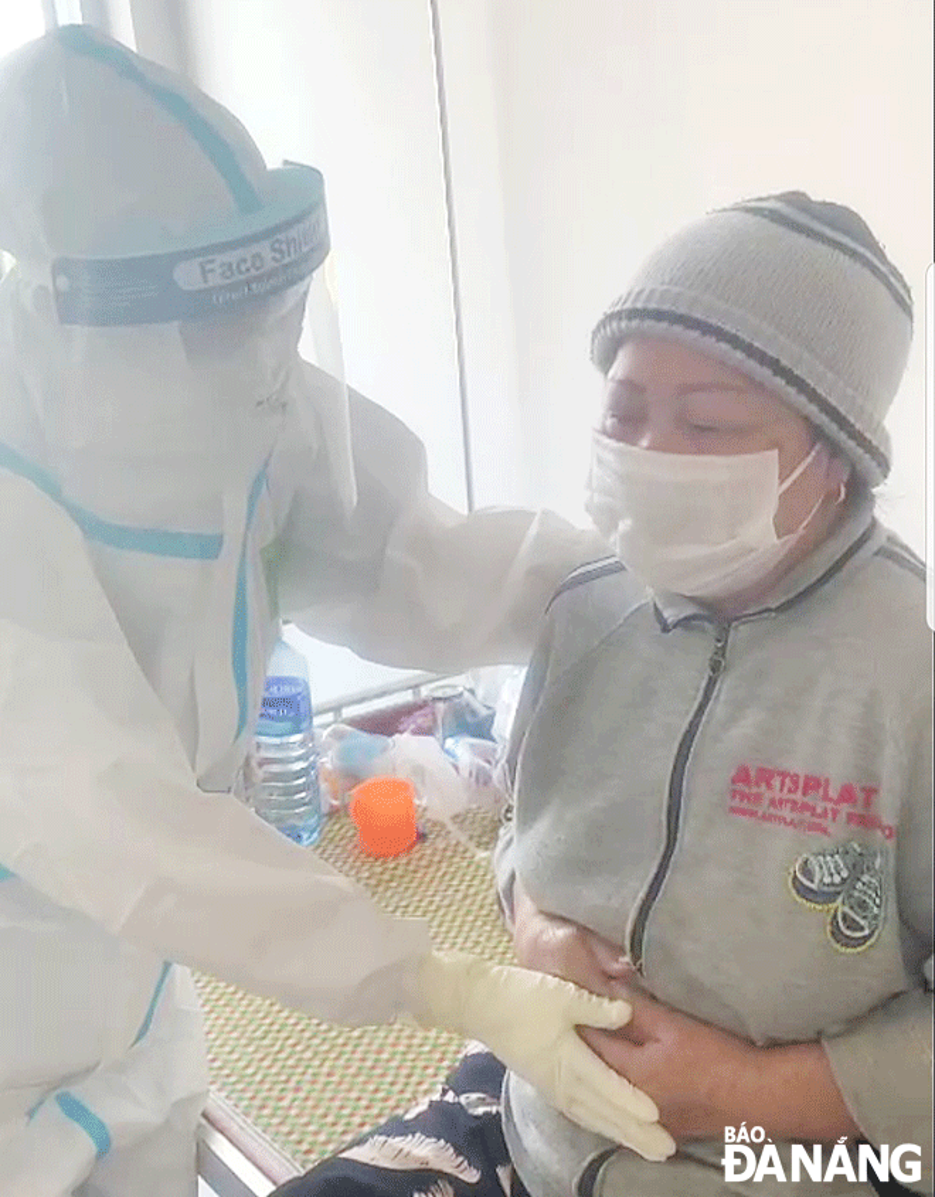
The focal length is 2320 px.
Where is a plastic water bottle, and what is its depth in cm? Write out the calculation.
Pixel: (288, 751)
Edges: (282, 640), (291, 839)
Size in pixels = √((291 - 282)² + (839 - 640)²) = 199 px
Actual size ≈ 17.3 cm
Depth = focal length · actual size / size in pixels = 2320 · 17.3 / 199 = 201.7 cm
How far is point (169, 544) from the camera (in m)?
1.70
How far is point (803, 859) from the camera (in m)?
1.50
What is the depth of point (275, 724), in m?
2.00
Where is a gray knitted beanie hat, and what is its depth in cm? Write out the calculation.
Pixel: (784, 313)
Edges: (653, 254), (903, 370)
Size in pixels = √((903 - 653)² + (370 - 254)²) = 276 px
Actual size ≈ 17.5 cm
Depth = focal length · actual size / size in pixels = 2320 · 17.5 / 276 = 147.1 cm
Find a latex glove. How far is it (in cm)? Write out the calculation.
Pixel: (543, 1040)
Edges: (427, 958), (673, 1142)
Size in pixels = √((673 - 427)² + (1142 - 958)²) = 307 px
Actual size ≈ 21.0 cm
Depth = focal length · actual size / size in pixels = 2320 · 21.0 / 307 = 158.7 cm
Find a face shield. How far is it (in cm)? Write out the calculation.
Pixel: (191, 359)
Edges: (55, 469), (327, 248)
Size in pixels = √((327 - 55)² + (469 - 248)²) = 350 px
Actual size ≈ 25.2 cm
Depth = focal length · actual size / size in pixels = 2320 · 25.2 / 350 = 167.0 cm
